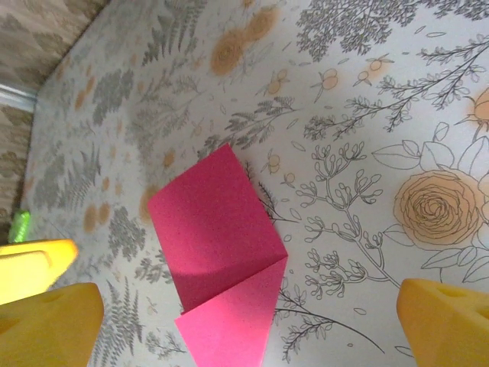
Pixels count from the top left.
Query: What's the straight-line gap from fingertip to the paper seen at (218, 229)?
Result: 13.0 cm
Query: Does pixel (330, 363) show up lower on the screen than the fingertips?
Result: yes
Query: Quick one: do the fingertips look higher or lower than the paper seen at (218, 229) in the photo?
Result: lower
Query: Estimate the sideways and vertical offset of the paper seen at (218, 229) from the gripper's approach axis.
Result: 2.1 cm left, then 5.3 cm down
